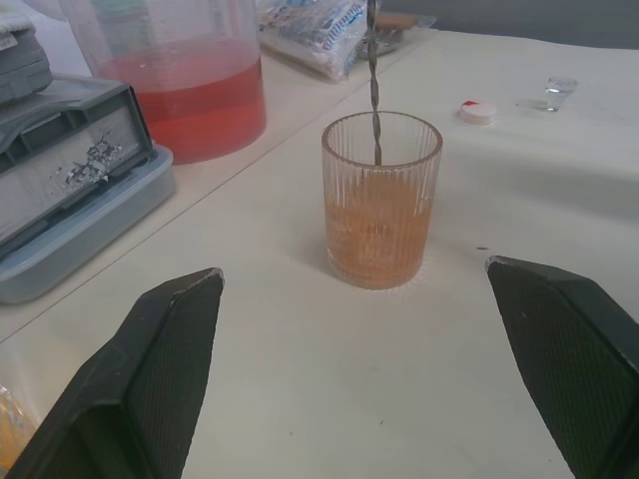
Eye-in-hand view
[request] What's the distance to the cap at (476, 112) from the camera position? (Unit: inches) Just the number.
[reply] 16.4
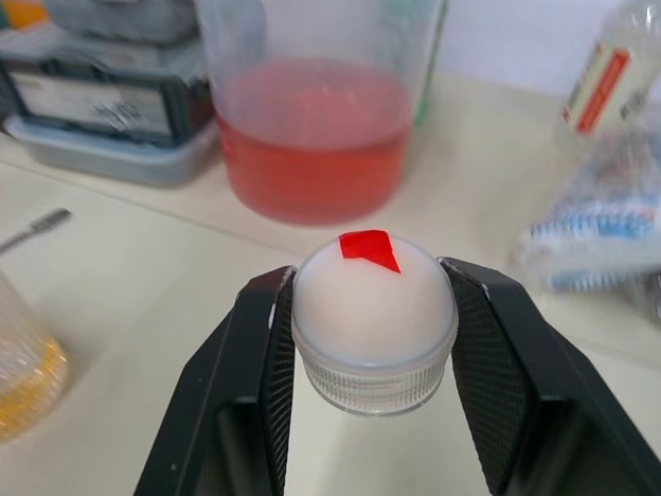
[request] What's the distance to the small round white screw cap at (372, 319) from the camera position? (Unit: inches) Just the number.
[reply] 3.2
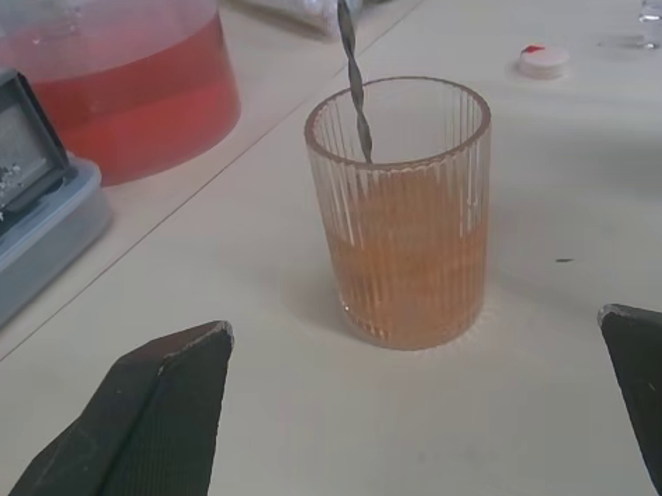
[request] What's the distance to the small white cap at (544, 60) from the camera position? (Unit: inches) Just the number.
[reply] 15.9
